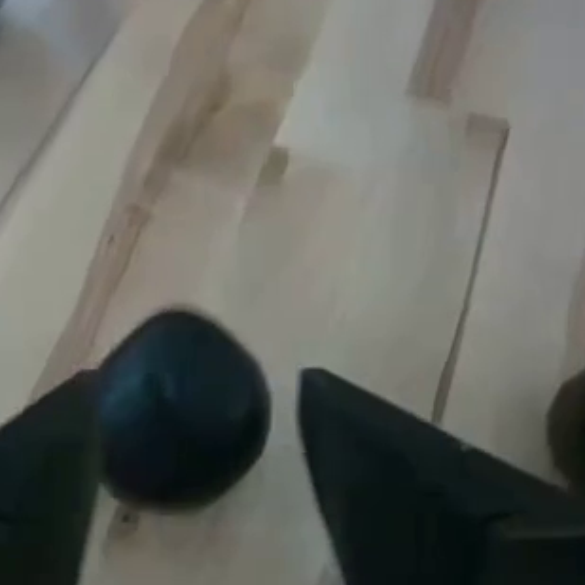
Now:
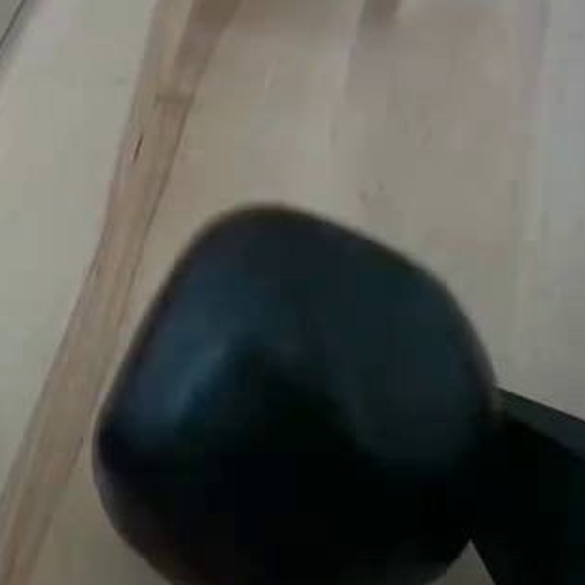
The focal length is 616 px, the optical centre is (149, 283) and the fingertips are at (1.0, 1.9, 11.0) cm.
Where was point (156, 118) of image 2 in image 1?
[125, 221]
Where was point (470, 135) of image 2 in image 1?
[311, 258]
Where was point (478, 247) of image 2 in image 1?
[303, 322]
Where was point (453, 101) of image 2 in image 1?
[306, 235]
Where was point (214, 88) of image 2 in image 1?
[164, 207]
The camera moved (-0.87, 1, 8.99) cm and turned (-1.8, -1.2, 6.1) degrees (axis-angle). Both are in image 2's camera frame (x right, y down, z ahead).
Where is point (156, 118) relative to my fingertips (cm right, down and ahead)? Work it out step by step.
Match in image 1: (125, 221)
Lens distortion: small
With the camera's turn undone = (125, 221) rotated by (1.8, 1.2, -6.1) degrees = (130, 204)
Disparity in y = 204 - 118 = 86 px
Pixels from centre = 204 - 283 = -79 px
Depth = (focal length * move down - pixels from centre * move ahead) / disparity = (616 * 1 - (-79) * 8.99) / 86 = (616 - (-710.21)) / 86 = 1326.21 / 86 = 15.4 cm
Right of the camera = (x - centre x) * depth / focal length = (156 - 149) * 15.4 / 616 = 0.2 cm
Down from the camera = (y - centre y) * depth / focal length = (118 - 283) * 15.4 / 616 = -4.1 cm
From the fingertips = (right, down, depth) - fingertips = (0.2, -4.1, 15.4) - (1.0, 1.9, 11.0) = (-0.8, -6.0, 4.4) cm
Between the fingers? no
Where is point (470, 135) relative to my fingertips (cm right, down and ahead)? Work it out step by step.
Match in image 1: (311, 258)
Lens distortion: small
With the camera's turn undone = (311, 258) rotated by (1.8, 1.2, -6.1) degrees = (321, 221)
Disparity in x = 321 - 470 = -149 px
Pixels from centre = 321 - 149 = 172 px
Depth = (focal length * move right - pixels from centre * move ahead) / disparity = (616 * (-0.87) - 172 * 8.99) / (-149) = (-535.92 - 1546.28) / (-149) = -2082.2 / (-149) = 14.0 cm
Right of the camera = (x - centre x) * depth / focal length = (470 - 149) * 14.0 / 616 = 7.3 cm
Down from the camera = (y - centre y) * depth / focal length = (135 - 283) * 14.0 / 616 = -3.4 cm
From the fingertips = (right, down, depth) - fingertips = (7.3, -3.4, 14.0) - (1.0, 1.9, 11.0) = (6.3, -5.3, 3.0) cm
Between the fingers? no
